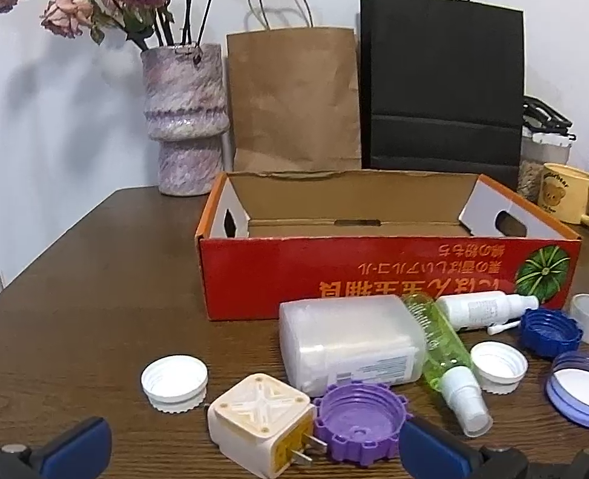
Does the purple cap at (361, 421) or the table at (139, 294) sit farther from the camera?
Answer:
table
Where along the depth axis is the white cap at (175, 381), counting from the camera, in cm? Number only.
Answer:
25.6
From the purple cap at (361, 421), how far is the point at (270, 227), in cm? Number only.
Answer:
34.6
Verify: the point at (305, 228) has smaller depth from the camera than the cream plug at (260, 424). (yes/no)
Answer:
No
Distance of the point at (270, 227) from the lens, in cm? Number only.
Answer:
55.0
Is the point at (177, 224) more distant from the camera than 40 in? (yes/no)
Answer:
No
